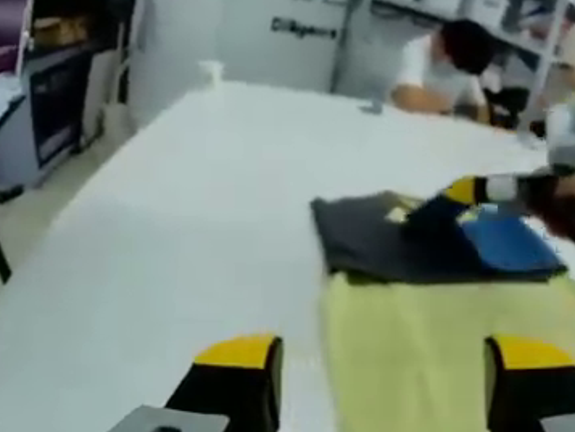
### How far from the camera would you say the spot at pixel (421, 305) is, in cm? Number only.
31.4

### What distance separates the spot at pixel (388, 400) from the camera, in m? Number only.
0.225

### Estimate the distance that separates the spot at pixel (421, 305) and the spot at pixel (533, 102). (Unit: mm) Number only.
2686

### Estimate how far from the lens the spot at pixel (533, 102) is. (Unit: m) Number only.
2.075

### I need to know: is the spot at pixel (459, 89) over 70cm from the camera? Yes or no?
yes

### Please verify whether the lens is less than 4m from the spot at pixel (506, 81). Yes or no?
yes

